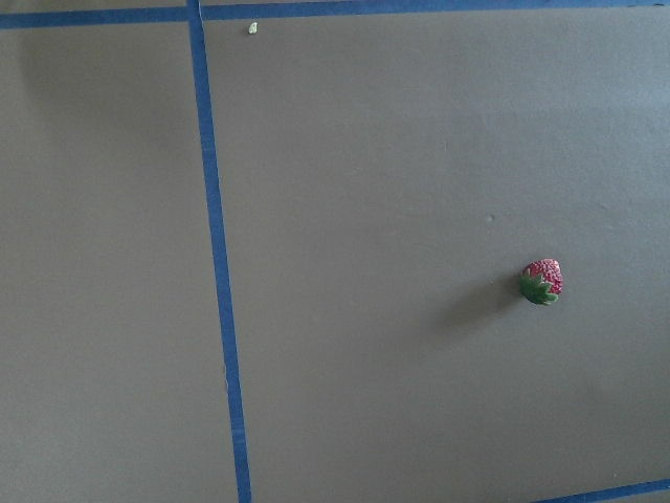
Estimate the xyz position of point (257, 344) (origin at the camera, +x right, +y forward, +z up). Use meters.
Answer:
(-0.057, 0.355, -0.065)

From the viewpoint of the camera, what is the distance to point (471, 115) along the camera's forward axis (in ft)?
1.184

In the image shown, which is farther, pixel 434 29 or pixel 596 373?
pixel 596 373

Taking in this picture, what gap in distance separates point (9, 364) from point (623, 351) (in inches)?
18.12

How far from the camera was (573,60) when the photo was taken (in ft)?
1.205

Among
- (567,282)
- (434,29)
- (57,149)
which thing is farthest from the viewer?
(567,282)

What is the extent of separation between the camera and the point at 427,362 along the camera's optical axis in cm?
37.2

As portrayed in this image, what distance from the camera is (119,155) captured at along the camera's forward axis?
0.332m

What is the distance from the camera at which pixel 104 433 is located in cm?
34.6

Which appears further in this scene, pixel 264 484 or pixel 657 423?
pixel 657 423

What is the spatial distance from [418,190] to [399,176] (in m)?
0.017

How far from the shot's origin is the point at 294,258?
35.3cm

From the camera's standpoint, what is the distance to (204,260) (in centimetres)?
34.5

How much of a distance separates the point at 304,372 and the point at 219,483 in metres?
0.103

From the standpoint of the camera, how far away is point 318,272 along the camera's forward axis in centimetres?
35.6

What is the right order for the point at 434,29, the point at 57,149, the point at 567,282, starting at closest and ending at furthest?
the point at 57,149, the point at 434,29, the point at 567,282

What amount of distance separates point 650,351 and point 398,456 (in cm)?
22.3

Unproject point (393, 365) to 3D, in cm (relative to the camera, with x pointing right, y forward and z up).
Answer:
(4.4, 36.9, -8.4)

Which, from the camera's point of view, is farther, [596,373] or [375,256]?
[596,373]

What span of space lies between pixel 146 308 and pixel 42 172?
0.114 metres

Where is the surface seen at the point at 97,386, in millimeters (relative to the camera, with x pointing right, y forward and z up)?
(-167, 342, -93)

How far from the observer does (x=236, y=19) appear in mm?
334

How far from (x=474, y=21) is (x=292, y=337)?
0.876 feet
